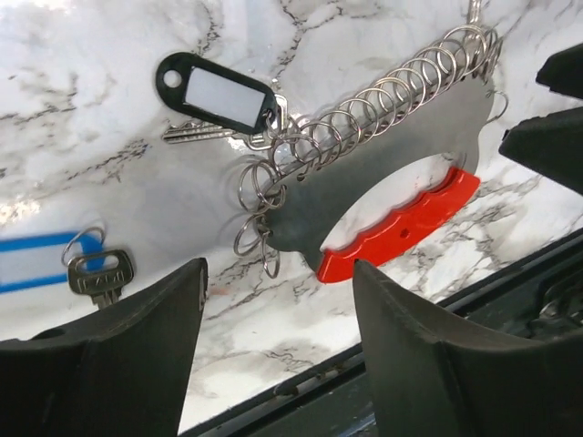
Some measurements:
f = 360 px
Input: Approaching the black tag at (199, 88) to sweep it apart from the key at (102, 284): come at it from the right or left, in camera terms?
[a] left
[b] right
Output: a
Input: Rotate the picture so its left edge becomes the top. Is the key at (102, 284) now above or below the black tag at (199, 88)?
[a] below
[b] above
Output: b
Input: Turn the image upside down: which of the black tag at (199, 88) or the key at (102, 284) would now appear higher?
[a] the key
[b] the black tag
Output: a
